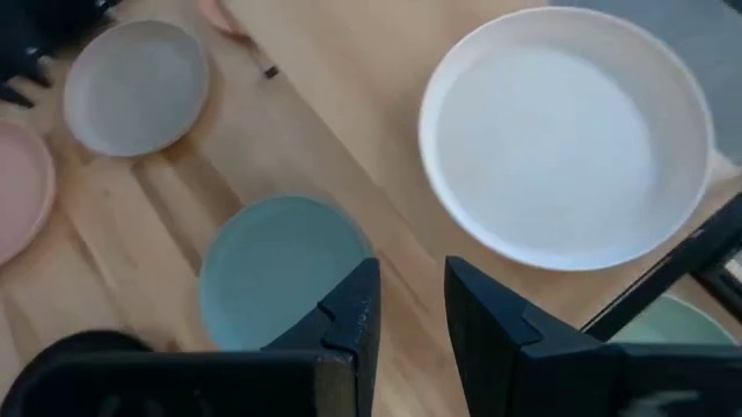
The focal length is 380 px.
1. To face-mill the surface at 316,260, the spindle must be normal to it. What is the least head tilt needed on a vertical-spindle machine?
1 degree.
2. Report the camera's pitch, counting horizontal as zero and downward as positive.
76 degrees.
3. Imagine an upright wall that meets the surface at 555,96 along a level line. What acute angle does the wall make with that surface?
81 degrees.
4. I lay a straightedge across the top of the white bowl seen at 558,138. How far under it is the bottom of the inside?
1.9 centimetres.
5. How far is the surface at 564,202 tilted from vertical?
79 degrees.
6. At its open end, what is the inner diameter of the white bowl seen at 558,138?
17.3 centimetres.
